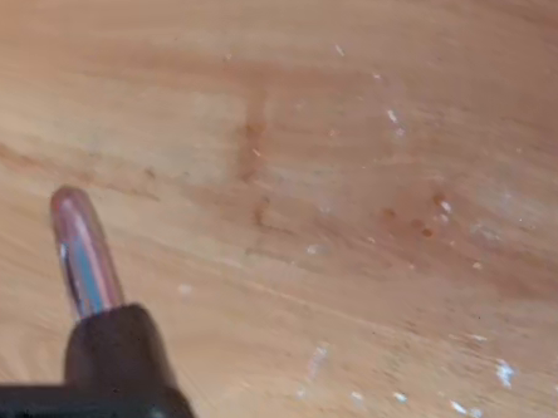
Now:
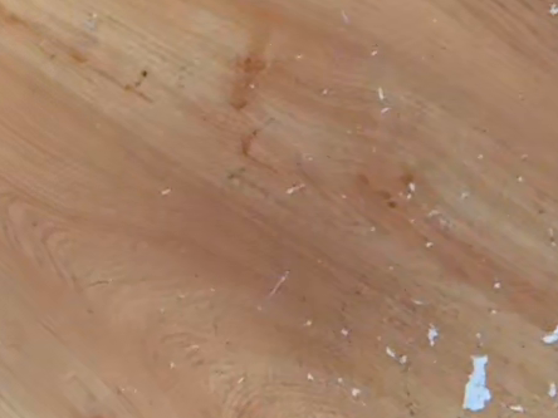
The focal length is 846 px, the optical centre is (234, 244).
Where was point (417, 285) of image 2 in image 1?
[474, 317]
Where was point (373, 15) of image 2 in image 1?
[369, 39]
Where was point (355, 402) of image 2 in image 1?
out of view
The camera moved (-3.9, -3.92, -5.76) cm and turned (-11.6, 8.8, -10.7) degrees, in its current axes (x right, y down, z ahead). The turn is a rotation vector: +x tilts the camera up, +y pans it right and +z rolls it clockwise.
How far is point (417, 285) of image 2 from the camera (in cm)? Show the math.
Match in image 1: (474, 317)
Lens distortion: small
Corrected for the turn = (474, 317) rotated by (11.6, -8.8, 10.7) degrees = (337, 176)
Parallax in y = 176 − 285 = -109 px
Pixels from centre = 176 − 244 = -68 px
Depth = (focal length × move down − pixels from centre × move ahead) / parallax = (846 × (-3.92) − (-68) × (-5.76)) / (-109) = (-3316.32 − 391.68) / (-109) = -3708 / (-109) = 34.0 cm
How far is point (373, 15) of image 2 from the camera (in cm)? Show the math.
Match in image 1: (369, 39)
Lens distortion: small, but non-square pixels can throw off triangulation
Depth by eye ≈ 37.2 cm
